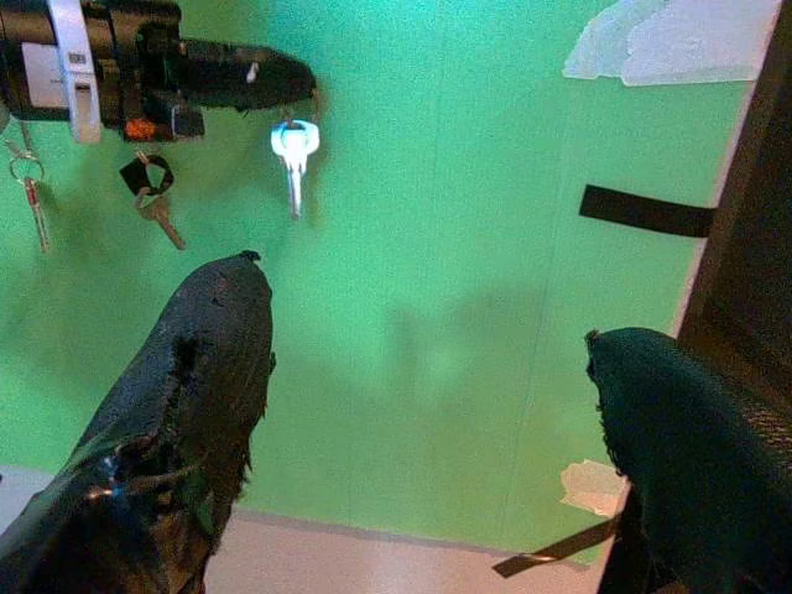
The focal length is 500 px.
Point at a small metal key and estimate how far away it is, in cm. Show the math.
Pixel: (295, 139)
Endpoints: (295, 120), (295, 218)
Size in the image = 218 - 120 = 98 px
True size ≈ 5.7 cm
Distance = focal length * true size / size in the image = 500 * 5.7 / 98 = 29.1 cm
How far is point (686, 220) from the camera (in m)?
0.27
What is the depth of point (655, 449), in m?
0.08
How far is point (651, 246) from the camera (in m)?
0.28
